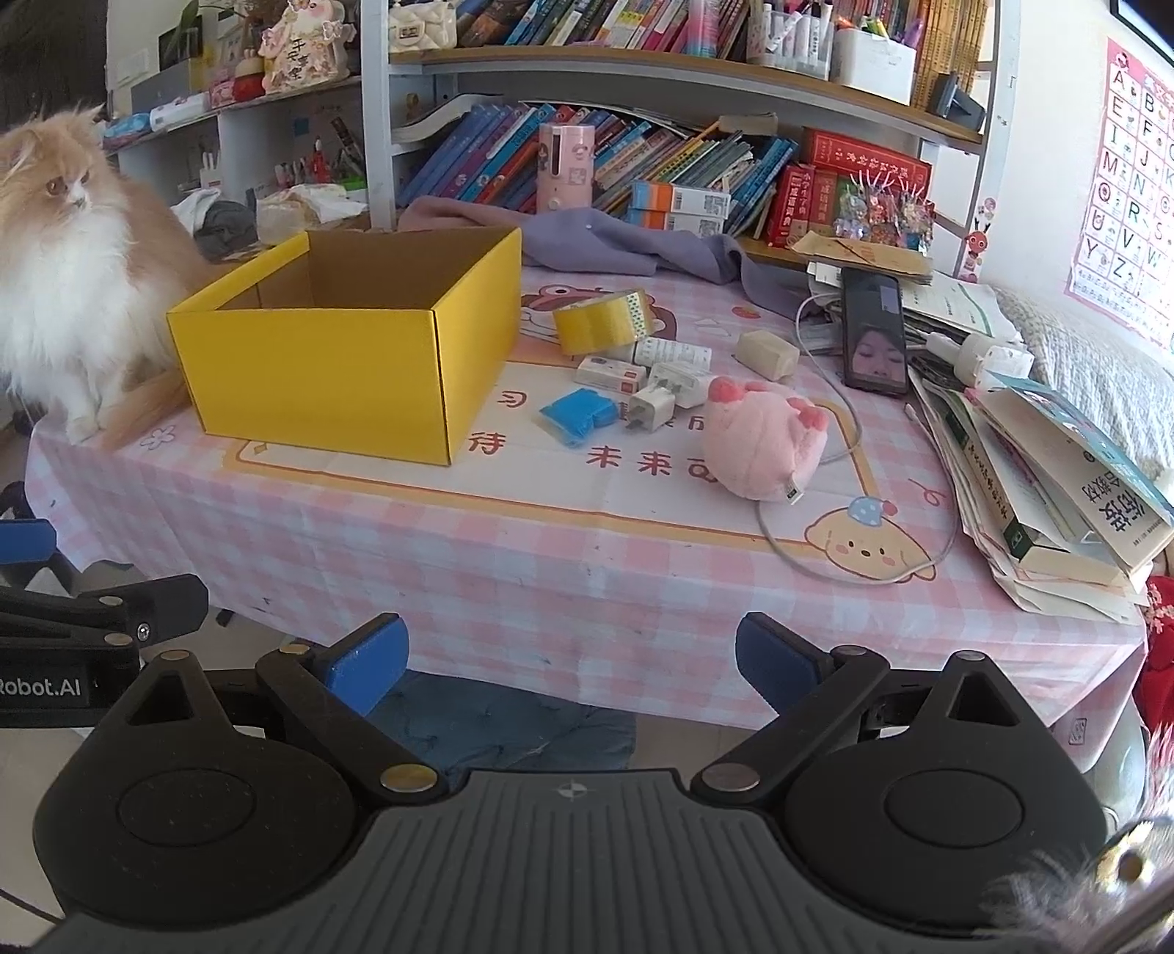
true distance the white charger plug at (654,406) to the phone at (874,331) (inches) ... 12.3
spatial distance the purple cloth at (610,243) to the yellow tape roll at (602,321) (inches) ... 12.0
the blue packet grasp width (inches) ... 1.8
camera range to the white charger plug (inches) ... 16.1
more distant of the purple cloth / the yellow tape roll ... purple cloth
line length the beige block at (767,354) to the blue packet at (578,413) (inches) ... 8.6
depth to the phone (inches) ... 20.4
